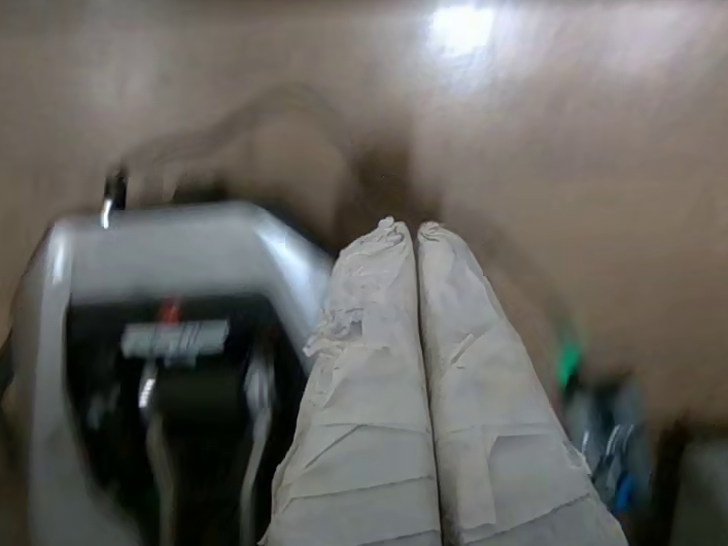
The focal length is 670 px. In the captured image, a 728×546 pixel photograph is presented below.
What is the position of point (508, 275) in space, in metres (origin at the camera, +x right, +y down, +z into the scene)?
(0.208, 0.003, 0.962)

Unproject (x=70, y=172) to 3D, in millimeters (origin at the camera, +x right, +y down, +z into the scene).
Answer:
(-446, -153, 997)

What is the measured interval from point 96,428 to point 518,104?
2.296ft

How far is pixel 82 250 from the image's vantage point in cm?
77.1

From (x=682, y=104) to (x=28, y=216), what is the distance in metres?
0.963

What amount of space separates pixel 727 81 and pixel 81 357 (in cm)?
89.2

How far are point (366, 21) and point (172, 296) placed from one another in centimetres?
44.0

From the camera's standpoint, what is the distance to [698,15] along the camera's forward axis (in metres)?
0.837

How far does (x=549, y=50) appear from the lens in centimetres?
86.8

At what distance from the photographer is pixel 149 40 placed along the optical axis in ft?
3.037

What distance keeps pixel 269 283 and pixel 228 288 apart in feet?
0.164

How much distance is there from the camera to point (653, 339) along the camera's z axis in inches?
38.09

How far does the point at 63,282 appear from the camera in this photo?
2.575 feet

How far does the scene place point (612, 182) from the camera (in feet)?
2.986

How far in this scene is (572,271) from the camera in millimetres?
951

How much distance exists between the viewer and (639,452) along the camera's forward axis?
99.0 cm

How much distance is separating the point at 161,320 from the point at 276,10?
1.448 feet

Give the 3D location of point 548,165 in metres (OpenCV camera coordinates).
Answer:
(0.251, -0.147, 0.912)
